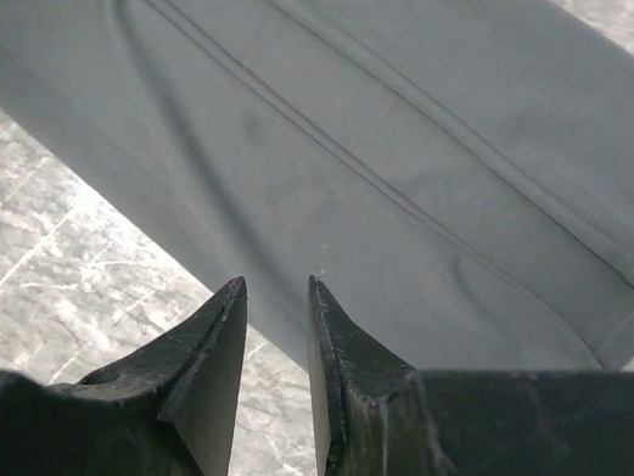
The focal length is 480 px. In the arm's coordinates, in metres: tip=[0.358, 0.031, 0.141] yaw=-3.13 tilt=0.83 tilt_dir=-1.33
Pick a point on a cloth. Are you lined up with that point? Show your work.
Cloth: at (377, 118)
Going straight down, the gripper lands at: (339, 248)
Offset right in the image ≈ 0.021 m
Offset up in the image ≈ 0.073 m
Image right, in the arm's axes = (cos(yaw), sin(yaw)) = (cos(-3.13), sin(-3.13)) = (-1.000, -0.012)
Image up, in the arm's axes = (-sin(yaw), cos(yaw)) = (0.012, -1.000)
Move = offset right * image right + offset up * image up = 0.021 * (-1.000, -0.012) + 0.073 * (0.012, -1.000) = (-0.020, -0.073) m
New position = tip + move = (0.358, 0.031) + (-0.020, -0.073) = (0.338, -0.042) m
Length of the move = sqrt((-0.020)^2 + (-0.073)^2) = 0.076 m
Lined up (within 0.02 m)? 0.076 >= 0.02, so no
